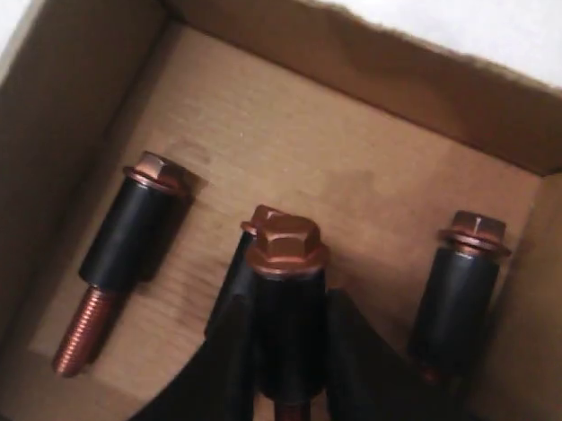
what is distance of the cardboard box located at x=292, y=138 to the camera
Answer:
I'd say 16.1 cm.
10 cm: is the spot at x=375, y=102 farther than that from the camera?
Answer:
Yes
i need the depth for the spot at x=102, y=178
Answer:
16.0 cm or so.
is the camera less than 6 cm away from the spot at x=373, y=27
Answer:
No
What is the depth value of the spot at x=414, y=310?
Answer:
15.3 cm.
